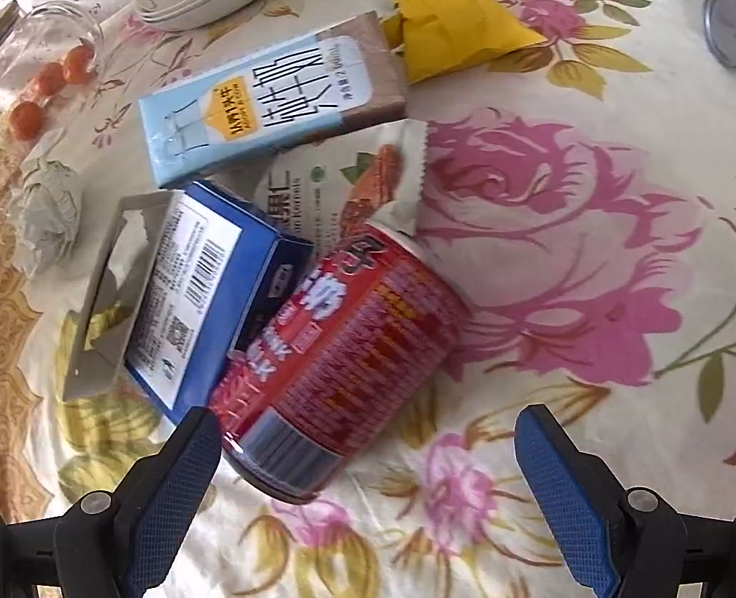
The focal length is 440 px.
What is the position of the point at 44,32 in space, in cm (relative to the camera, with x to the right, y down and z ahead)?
(-37.5, -30.6, 33.8)

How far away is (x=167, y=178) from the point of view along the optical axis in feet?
0.593

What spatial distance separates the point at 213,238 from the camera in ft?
0.510

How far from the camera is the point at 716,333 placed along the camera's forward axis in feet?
0.431

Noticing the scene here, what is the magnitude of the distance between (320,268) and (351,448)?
0.184 ft

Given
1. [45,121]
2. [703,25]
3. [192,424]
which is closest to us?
[192,424]

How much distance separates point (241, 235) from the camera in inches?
5.89

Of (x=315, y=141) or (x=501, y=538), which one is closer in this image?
(x=501, y=538)

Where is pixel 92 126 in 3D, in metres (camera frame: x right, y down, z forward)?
(-0.228, -0.142, 0.294)

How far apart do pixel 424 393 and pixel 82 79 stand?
1.353 feet

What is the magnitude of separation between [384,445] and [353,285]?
7.0 centimetres

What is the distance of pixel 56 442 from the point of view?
20.1 cm

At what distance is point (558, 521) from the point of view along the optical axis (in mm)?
83

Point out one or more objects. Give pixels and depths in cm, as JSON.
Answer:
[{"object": "tipped red can", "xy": [345, 356], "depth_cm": 12.2}]

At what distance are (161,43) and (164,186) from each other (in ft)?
0.740

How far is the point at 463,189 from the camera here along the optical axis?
18.1 cm

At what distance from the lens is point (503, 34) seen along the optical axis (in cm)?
18.7

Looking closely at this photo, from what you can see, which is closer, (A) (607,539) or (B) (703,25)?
(A) (607,539)
